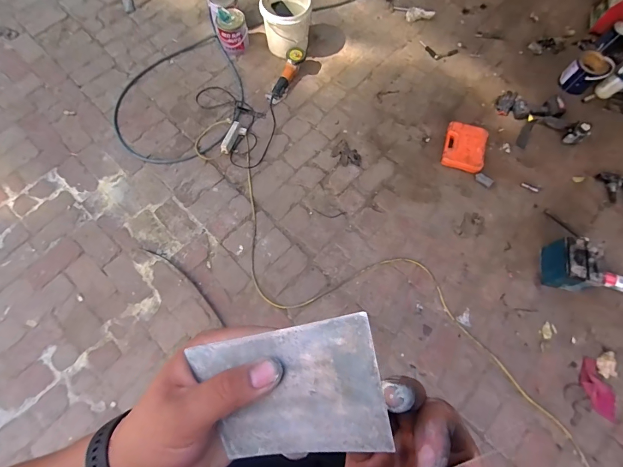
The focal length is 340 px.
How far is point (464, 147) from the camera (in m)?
1.619
